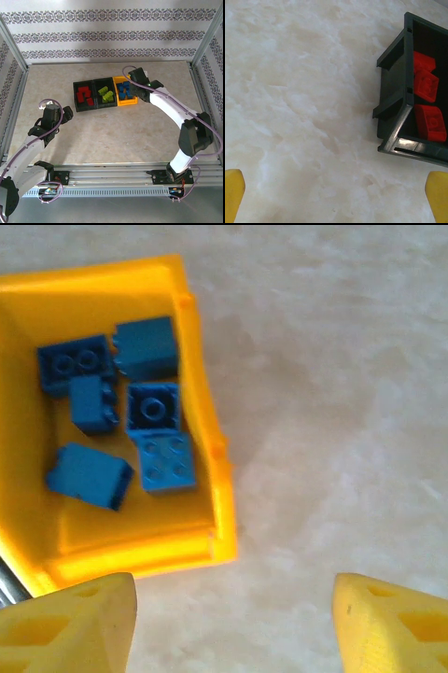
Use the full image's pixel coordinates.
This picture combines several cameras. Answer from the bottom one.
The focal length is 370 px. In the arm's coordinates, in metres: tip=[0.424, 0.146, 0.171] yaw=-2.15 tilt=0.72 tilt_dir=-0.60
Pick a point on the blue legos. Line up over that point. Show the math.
Blue legos: pixel (153, 407)
Spot straight below the gripper: (229, 567)
Error right in the picture ~ -0.048 m
Error up in the picture ~ 0.099 m
Picture right, in the arm's axes = (cos(yaw), sin(yaw)) = (cos(-2.15), sin(-2.15)) = (-0.547, -0.837)
Picture up, in the arm's axes = (-sin(yaw), cos(yaw)) = (0.837, -0.547)
Move = error right * picture right + error up * picture up = -0.048 * (-0.547, -0.837) + 0.099 * (0.837, -0.547) = (0.109, -0.014) m
Target = tip + move = (0.424, 0.146) + (0.109, -0.014) = (0.533, 0.132) m
Length of the move = sqrt(0.109**2 + (-0.014)**2) = 0.110 m
Lined up before the move (within 0.02 m)? 0.110 >= 0.02, so no
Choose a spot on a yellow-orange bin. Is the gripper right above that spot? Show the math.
Yellow-orange bin: pixel (209, 468)
Spot straight below the gripper: (229, 567)
Error right in the picture ~ -0.011 m
Error up in the picture ~ 0.053 m
Picture right, in the arm's axes = (cos(yaw), sin(yaw)) = (cos(-2.15), sin(-2.15)) = (-0.547, -0.837)
Picture up, in the arm's axes = (-sin(yaw), cos(yaw)) = (0.837, -0.547)
Move = error right * picture right + error up * picture up = -0.011 * (-0.547, -0.837) + 0.053 * (0.837, -0.547) = (0.050, -0.020) m
Target = tip + move = (0.424, 0.146) + (0.050, -0.020) = (0.474, 0.126) m
Length of the move = sqrt(0.050**2 + (-0.020)**2) = 0.054 m
Lined up (within 0.02 m)? 0.054 >= 0.02, so no
